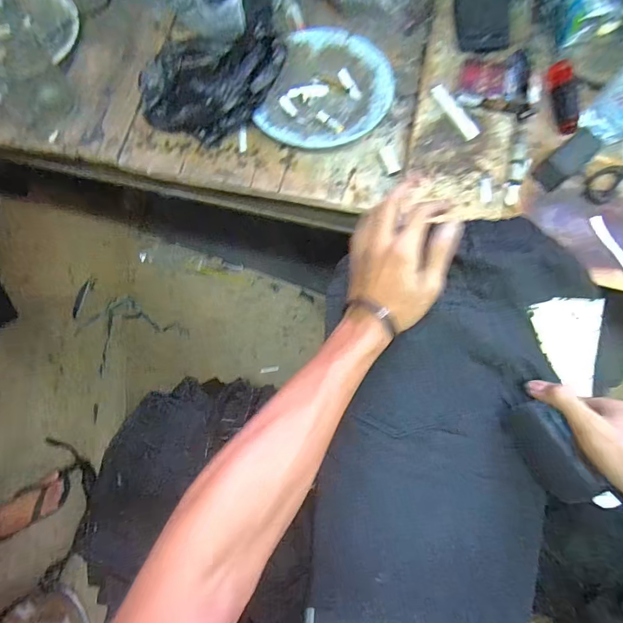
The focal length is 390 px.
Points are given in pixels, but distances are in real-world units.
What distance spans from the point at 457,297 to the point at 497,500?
0.210m

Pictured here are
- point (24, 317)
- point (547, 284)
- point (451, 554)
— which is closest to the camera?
point (451, 554)

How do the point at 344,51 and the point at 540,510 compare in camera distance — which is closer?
the point at 540,510

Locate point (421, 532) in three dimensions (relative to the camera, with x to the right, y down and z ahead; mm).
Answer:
(106, 219, 385)

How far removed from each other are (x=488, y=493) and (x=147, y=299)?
3.780 ft

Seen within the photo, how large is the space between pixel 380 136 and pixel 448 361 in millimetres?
321

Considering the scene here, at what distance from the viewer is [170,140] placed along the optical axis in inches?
21.25

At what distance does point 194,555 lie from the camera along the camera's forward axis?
22.0cm

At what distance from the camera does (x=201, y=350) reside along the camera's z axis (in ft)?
4.140

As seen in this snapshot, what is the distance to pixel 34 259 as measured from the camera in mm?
1309

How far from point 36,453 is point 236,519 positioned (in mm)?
1223

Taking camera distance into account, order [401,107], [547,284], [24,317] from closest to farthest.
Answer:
[547,284]
[401,107]
[24,317]

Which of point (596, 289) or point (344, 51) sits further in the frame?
point (344, 51)

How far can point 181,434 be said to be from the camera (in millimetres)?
545

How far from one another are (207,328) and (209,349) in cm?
7.2

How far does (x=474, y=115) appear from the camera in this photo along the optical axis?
20.74 inches

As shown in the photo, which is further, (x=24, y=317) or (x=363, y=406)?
(x=24, y=317)

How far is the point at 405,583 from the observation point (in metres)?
0.367

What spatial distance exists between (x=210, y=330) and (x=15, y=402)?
653 millimetres

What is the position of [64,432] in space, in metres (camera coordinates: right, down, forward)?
(-0.766, 0.375, 1.149)

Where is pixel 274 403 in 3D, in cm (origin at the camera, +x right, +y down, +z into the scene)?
(-3.2, 7.5, 31.4)

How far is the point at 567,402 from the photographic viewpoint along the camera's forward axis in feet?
1.184

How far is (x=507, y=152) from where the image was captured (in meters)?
0.526
